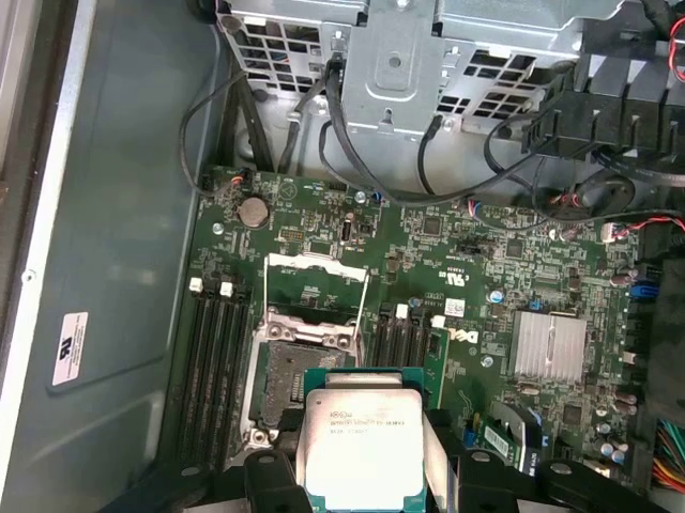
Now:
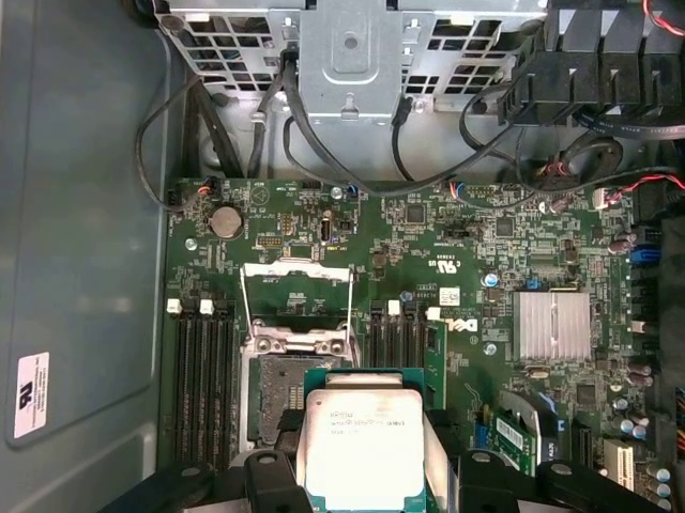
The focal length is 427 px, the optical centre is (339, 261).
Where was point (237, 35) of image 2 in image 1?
[288, 41]
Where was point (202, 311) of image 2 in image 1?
[222, 293]
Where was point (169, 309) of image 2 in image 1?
[191, 287]
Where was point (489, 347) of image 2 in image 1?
[486, 360]
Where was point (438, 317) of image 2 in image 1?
[442, 326]
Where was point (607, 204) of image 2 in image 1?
[614, 239]
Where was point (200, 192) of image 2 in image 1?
[233, 181]
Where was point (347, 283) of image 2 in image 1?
[361, 283]
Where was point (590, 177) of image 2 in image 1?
[601, 212]
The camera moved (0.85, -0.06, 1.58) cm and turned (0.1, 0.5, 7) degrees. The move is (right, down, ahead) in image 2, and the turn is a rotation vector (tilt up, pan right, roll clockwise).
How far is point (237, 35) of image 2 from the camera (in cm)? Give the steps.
In image 1: (288, 41)
Lens distortion: small
Without the rotation = (288, 41) rotated by (-0.1, -0.5, -7) degrees = (258, 50)
Shift in x = 258 - 237 = 21 px
Pixels from centre = 258 - 339 = -81 px
Depth = (focal length * move right - pixels from centre * move ahead) / shift = (427 * 0.85 - (-81) * 1.58) / 21 = (362.95 - (-127.98)) / 21 = 490.93 / 21 = 23.4 cm
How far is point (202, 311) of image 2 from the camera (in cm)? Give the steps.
In image 1: (222, 293)
Lens distortion: small
Without the rotation = (222, 293) rotated by (-0.1, -0.5, -7) degrees = (223, 308)
Shift in x = 223 - 202 = 21 px
Pixels from centre = 223 - 339 = -116 px
Depth = (focal length * move right - pixels from centre * move ahead) / shift = (427 * 0.85 - (-116) * 1.58) / 21 = (362.95 - (-183.28)) / 21 = 546.23 / 21 = 26.0 cm
